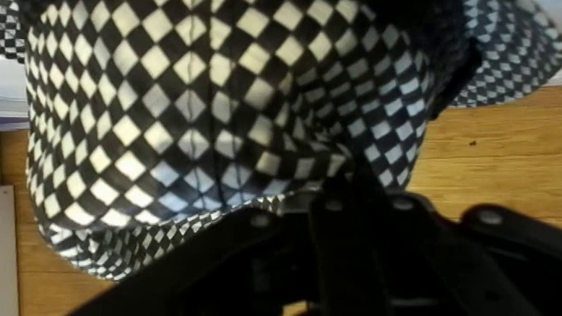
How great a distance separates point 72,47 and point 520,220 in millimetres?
119

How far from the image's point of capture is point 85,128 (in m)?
0.141

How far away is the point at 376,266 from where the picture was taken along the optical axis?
10.1 cm

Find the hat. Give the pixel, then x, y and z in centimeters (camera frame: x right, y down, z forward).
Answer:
(166,99), at (-2.9, -1.5, 13.1)

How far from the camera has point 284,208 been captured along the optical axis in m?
0.140

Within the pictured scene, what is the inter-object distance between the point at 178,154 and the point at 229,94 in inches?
0.79

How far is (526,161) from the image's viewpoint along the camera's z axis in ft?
4.280

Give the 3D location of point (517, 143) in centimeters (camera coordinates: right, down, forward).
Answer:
(56.0, -3.7, 130.8)

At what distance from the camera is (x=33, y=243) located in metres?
1.444

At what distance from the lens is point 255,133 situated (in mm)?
134

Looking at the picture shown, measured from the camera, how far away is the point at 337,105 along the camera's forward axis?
0.150 meters

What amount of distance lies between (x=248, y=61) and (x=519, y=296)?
0.254ft

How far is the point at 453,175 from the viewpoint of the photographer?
4.360ft

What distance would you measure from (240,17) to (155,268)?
0.065 meters

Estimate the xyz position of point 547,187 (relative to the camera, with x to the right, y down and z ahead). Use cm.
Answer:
(62.0, 6.8, 129.9)

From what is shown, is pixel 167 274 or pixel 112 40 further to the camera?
pixel 112 40
